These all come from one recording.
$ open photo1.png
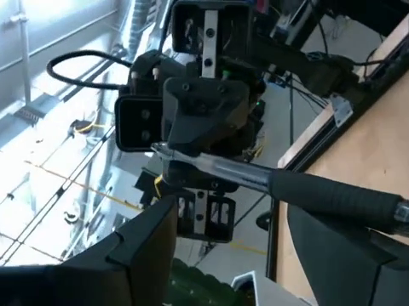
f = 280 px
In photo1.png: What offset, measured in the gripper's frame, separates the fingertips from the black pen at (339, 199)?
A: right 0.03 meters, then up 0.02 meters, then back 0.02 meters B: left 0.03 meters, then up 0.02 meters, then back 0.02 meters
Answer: A
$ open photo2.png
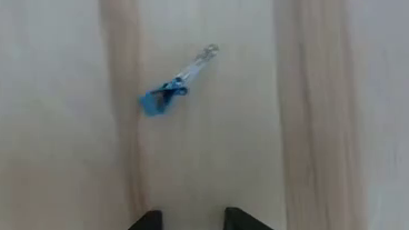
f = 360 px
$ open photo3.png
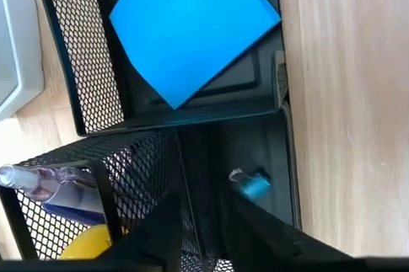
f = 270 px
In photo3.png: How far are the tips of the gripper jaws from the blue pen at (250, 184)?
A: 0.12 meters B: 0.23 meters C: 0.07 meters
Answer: C
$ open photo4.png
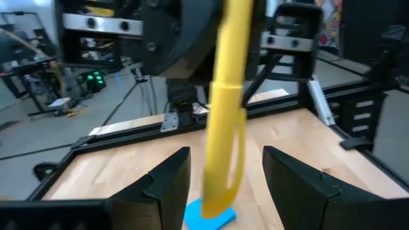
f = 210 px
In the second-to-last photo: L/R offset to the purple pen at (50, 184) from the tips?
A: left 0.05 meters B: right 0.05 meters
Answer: A
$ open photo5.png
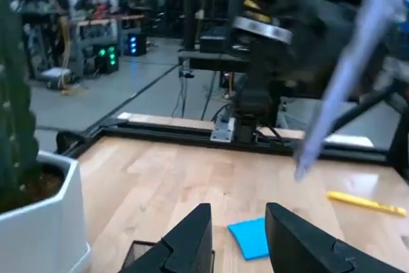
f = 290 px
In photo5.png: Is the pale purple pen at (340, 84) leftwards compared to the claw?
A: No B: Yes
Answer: A
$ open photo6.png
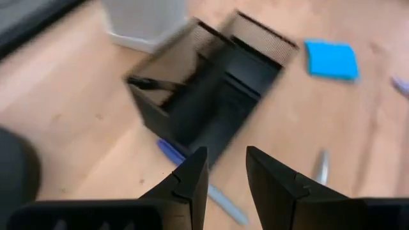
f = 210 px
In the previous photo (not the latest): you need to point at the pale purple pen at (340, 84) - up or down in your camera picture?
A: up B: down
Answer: A
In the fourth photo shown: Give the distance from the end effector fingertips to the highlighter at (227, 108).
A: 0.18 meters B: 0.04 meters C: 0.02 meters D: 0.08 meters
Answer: B
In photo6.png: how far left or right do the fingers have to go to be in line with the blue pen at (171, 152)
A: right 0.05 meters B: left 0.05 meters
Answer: B
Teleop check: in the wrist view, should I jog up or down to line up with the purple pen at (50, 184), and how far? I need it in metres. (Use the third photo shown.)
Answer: Up 0.02 meters
